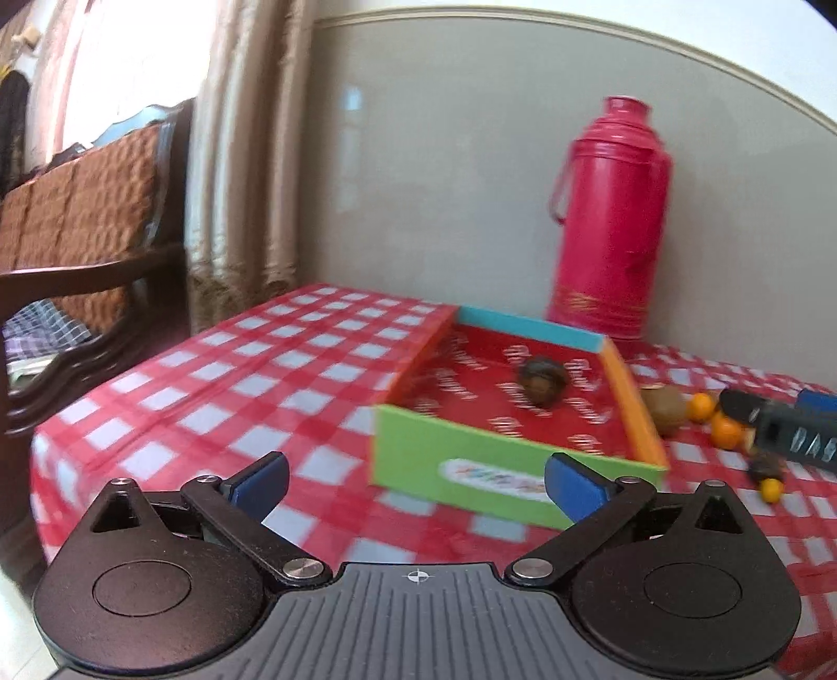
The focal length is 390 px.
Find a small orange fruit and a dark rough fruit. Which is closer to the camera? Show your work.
Small orange fruit: pixel (727, 433), depth ≈ 28.1 cm
Dark rough fruit: pixel (542, 378), depth ≈ 33.4 cm
Compare the depths: 28.1 < 33.4
Answer: small orange fruit
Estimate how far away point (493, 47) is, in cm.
49.2
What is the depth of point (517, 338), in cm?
40.7
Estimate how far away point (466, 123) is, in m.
0.556
